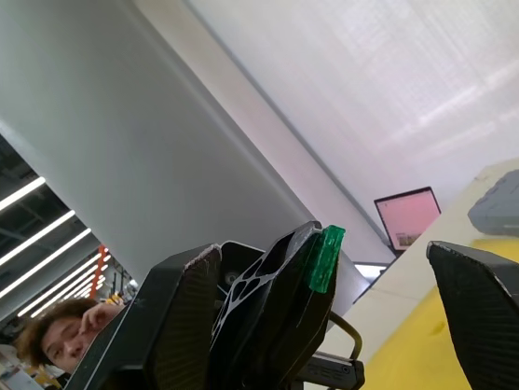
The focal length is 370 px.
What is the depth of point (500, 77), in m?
0.812
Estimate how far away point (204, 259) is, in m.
0.088
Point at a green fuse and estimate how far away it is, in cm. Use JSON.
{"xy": [325, 257], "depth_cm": 10.8}
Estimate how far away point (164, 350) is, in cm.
6.2
